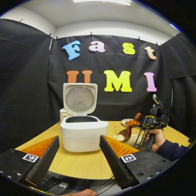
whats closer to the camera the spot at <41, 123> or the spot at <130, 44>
That's the spot at <41, 123>.
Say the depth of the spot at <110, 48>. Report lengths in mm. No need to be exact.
I'd say 974 mm.
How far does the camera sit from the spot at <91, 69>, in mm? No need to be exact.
986 mm from the camera.
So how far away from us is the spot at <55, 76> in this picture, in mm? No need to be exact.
Roughly 929 mm from the viewpoint.
